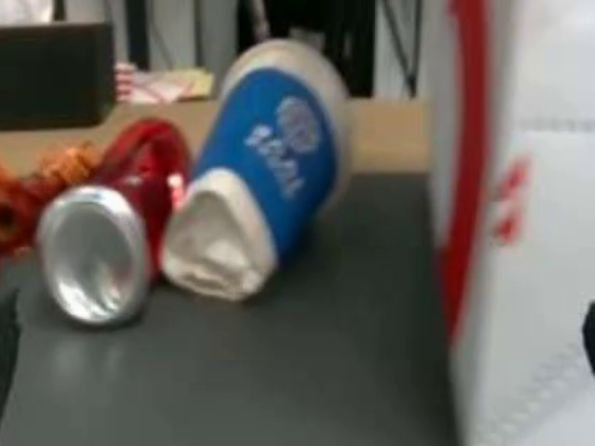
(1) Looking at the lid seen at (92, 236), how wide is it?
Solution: 5.4 cm
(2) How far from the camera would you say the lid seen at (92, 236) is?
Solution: 34.0 cm
